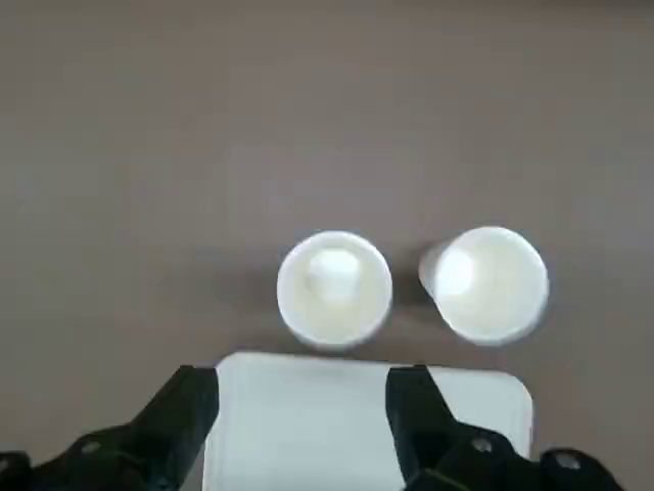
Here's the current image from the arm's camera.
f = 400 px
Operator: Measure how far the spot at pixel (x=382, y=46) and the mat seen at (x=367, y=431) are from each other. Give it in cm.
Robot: 37.0cm
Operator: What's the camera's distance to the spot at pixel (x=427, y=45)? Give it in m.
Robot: 0.378m
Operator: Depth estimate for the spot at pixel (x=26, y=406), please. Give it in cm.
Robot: 38.0cm
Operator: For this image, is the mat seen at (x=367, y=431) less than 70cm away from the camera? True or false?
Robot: true
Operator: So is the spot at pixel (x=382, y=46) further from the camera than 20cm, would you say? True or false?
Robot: true
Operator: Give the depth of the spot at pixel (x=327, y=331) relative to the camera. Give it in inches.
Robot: 11.7in
